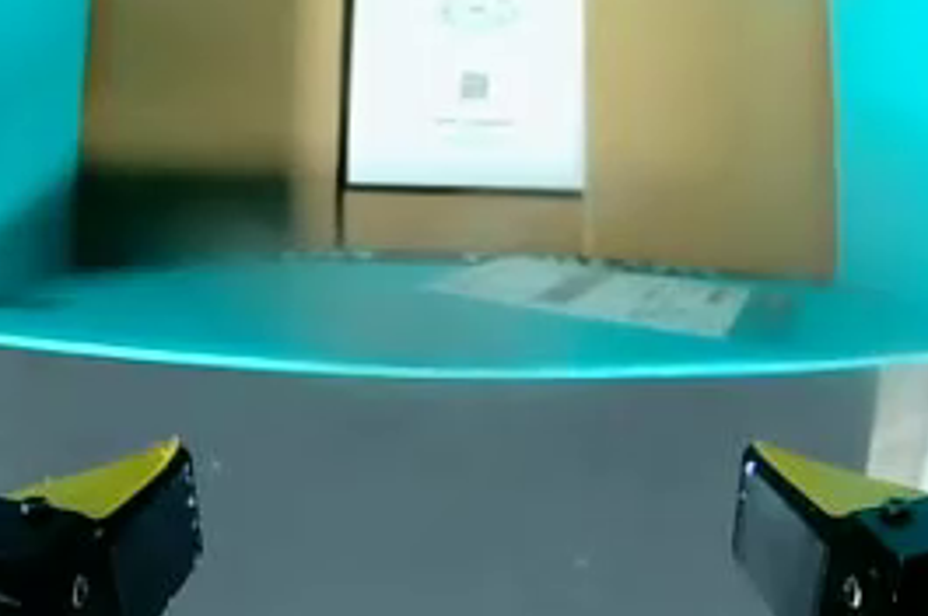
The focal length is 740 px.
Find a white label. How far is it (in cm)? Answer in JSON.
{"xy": [464, 96], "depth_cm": 34.6}
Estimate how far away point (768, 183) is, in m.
0.34
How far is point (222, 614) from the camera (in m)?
0.35
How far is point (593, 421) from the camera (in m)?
0.35
